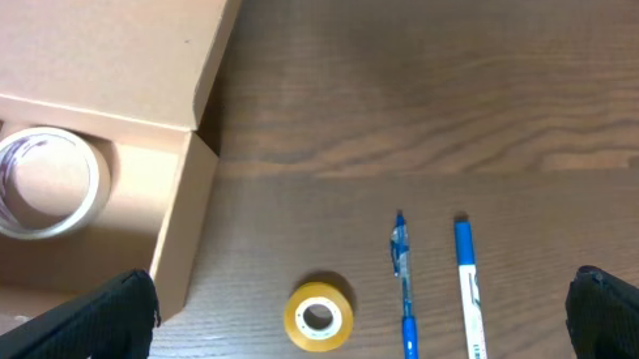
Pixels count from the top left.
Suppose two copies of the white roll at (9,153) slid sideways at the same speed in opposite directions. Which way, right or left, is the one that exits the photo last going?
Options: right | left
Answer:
right
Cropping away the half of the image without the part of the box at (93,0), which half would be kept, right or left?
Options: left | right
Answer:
left
